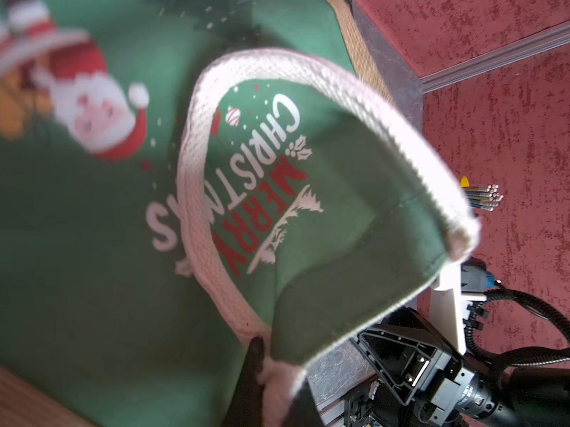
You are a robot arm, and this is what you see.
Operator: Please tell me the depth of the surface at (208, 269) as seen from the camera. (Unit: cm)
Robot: 10.8
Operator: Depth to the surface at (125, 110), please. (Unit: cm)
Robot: 9.6
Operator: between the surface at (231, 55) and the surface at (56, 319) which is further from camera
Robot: surface at (231, 55)
